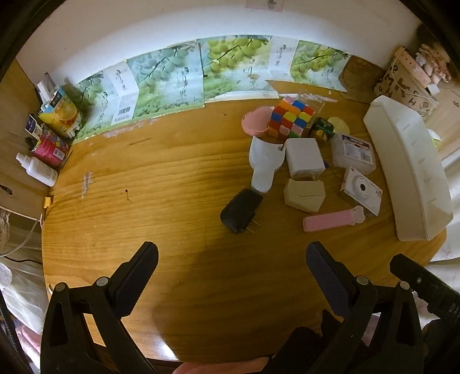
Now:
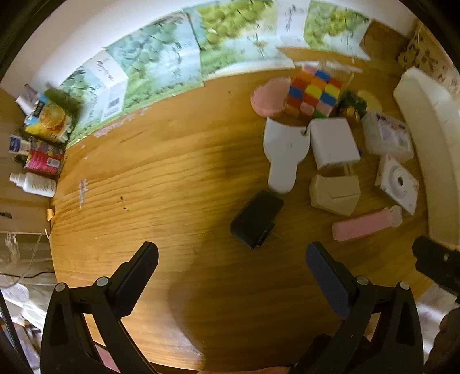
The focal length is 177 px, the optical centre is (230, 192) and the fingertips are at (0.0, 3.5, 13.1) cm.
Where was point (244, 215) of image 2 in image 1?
[232, 205]
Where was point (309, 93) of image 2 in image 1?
[286, 118]
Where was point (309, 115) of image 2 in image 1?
[286, 135]
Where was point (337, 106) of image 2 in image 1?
[310, 129]
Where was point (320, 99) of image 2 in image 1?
[294, 123]
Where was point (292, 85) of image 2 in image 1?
[274, 111]
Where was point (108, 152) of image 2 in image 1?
[116, 152]
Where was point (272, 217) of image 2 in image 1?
[253, 208]
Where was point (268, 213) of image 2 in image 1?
[250, 205]
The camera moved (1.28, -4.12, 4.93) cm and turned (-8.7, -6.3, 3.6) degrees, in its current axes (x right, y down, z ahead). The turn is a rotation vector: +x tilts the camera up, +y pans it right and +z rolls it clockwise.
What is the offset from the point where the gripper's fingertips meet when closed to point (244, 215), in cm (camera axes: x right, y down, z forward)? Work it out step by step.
Match in image 1: (232, 205)
Lens distortion: small
With the camera's turn undone = (232, 205) rotated by (8.7, 6.3, -3.6) degrees = (252, 177)
Disparity in y = 177 - 215 = -38 px
Pixels from centre = 177 - 192 = -15 px
Depth = (focal length * move down - pixels from centre * move ahead) / disparity = (177 * (-4.12) - (-15) * 4.93) / (-38) = (-729.24 - (-73.95)) / (-38) = -655.29 / (-38) = 17.2 cm
Right of the camera = (x - centre x) * depth / focal length = (244 - 230) * 17.2 / 177 = 1.4 cm
Down from the camera = (y - centre y) * depth / focal length = (215 - 192) * 17.2 / 177 = 2.2 cm
Offset = (right, down, depth) - fingertips = (1.4, 2.2, 17.2) - (0.0, 3.5, 13.1) = (1.4, -1.3, 4.1) cm
Is that point where the fingertips would close? no
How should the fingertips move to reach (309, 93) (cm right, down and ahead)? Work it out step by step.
Match in image 1: (286, 118)
Lens distortion: too large to triangulate
Depth by eye: about 15.6 cm
Right of the camera: about 8.6 cm
Down from the camera: about -10.8 cm
Offset = (right, down, depth) - fingertips = (8.6, -10.8, 15.6) - (0.0, 3.5, 13.1) = (8.6, -14.3, 2.5) cm
Is that point where the fingertips would close? no
